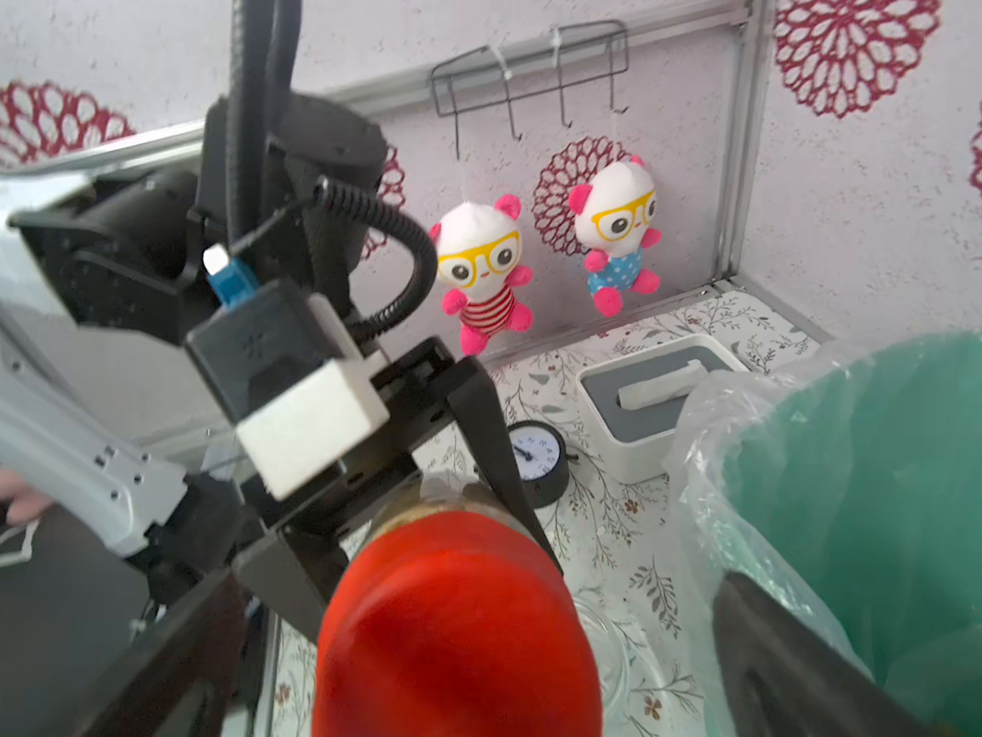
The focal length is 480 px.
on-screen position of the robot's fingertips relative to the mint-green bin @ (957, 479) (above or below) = below
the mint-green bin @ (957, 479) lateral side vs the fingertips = right
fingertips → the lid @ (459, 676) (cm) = 1.2
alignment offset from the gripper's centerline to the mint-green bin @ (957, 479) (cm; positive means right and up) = 28.4, -11.6
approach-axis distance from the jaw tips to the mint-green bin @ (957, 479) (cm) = 16.0
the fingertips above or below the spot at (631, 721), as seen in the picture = above
